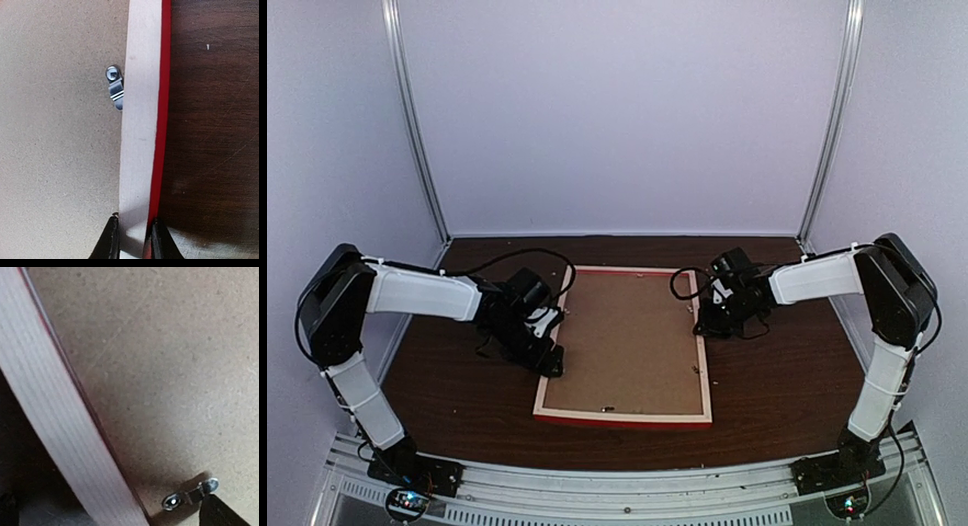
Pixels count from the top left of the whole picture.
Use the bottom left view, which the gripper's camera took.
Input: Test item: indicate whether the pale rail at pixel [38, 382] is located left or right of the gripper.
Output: left
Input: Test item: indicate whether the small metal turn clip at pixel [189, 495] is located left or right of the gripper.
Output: right
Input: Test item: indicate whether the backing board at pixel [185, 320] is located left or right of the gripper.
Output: right
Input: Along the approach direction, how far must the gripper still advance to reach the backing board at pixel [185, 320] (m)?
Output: 0.027
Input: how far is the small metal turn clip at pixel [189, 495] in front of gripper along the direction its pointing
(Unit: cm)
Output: 0.9
